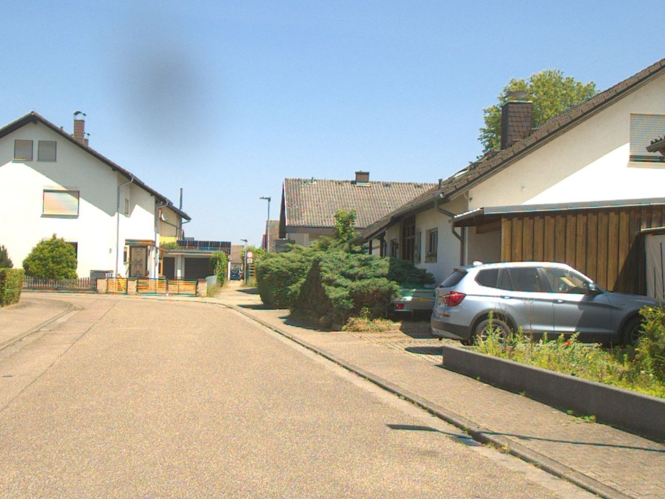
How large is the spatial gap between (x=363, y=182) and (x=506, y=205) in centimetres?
3709

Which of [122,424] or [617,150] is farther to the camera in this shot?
[617,150]

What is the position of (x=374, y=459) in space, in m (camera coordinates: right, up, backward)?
(0.35, -1.67, -7.07)

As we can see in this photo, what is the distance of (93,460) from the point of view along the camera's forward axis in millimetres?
6611

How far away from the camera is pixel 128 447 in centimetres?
721

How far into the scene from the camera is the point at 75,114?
5093cm

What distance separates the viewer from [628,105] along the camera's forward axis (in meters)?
22.7

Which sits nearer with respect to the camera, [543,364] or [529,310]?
[543,364]

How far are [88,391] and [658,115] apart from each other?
17843mm

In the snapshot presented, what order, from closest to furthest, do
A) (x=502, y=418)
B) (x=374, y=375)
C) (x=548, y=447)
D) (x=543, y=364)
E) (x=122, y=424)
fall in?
1. (x=548, y=447)
2. (x=122, y=424)
3. (x=502, y=418)
4. (x=543, y=364)
5. (x=374, y=375)

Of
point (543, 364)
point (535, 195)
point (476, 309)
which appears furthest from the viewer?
point (535, 195)

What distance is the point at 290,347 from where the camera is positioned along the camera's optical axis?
57.6 feet

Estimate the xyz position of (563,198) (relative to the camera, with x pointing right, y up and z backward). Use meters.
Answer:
(6.09, 1.27, -22.56)

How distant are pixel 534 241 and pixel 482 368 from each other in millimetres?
7122

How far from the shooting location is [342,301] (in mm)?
21710

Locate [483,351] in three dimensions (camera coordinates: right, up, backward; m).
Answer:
(2.42, -1.55, -13.68)

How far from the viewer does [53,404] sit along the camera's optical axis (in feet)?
31.2

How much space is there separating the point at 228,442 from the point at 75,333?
520 inches

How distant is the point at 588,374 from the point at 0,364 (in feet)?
29.8

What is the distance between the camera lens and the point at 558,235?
753 inches

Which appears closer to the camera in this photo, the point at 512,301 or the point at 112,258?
the point at 512,301

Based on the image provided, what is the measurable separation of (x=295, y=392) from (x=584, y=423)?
3680mm

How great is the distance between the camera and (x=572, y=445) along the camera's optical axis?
7882mm
